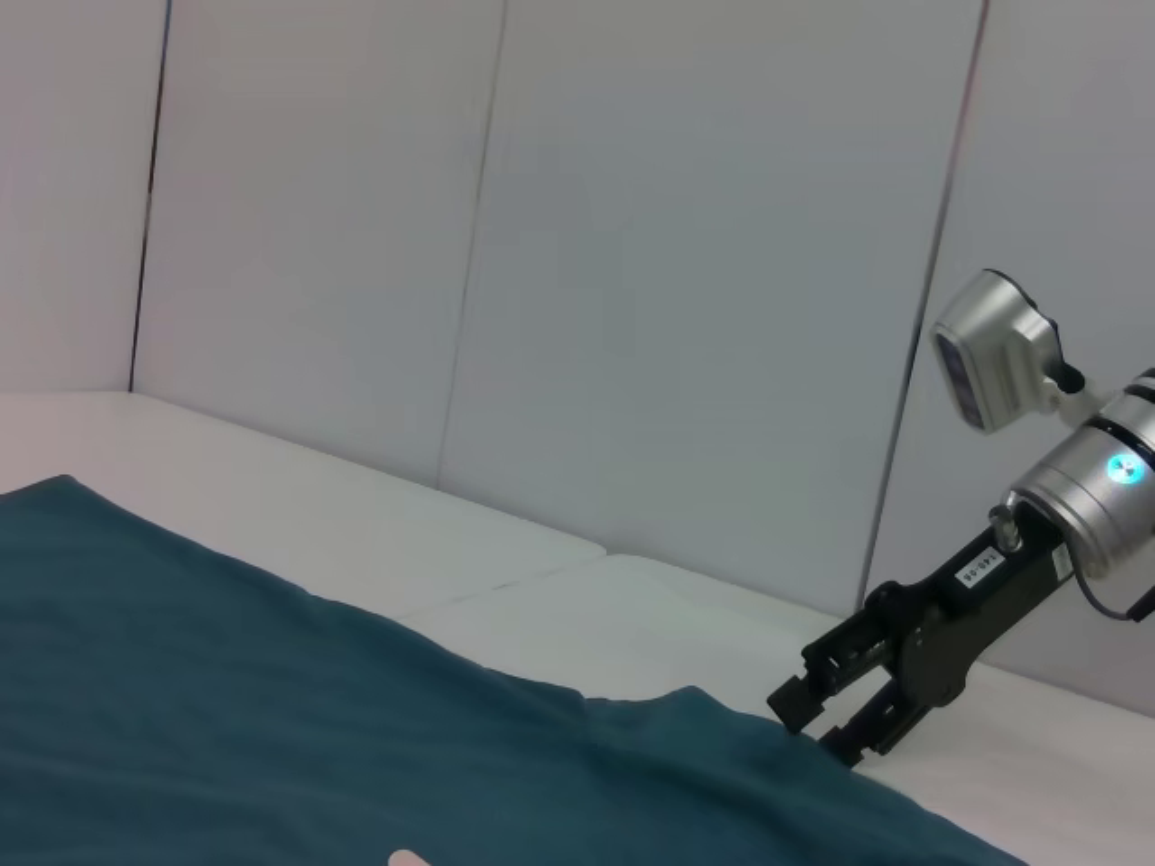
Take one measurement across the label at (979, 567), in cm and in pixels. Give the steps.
Actual span ≈ 2.3 cm
Opposite edges: (962, 582), (998, 552)
Span in pixels = √((998 − 962)² + (582 − 552)²) = 47 px
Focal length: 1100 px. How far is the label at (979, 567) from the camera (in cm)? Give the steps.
Depth = focal length × actual span ÷ span in pixels = 1100 × 2.3 ÷ 47 = 53.8 cm
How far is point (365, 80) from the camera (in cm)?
99.1
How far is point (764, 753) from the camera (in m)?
0.52
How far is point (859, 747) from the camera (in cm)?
54.0
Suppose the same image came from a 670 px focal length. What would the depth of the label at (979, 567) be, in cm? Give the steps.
Depth = focal length × actual span ÷ span in pixels = 670 × 2.3 ÷ 47 = 32.8 cm
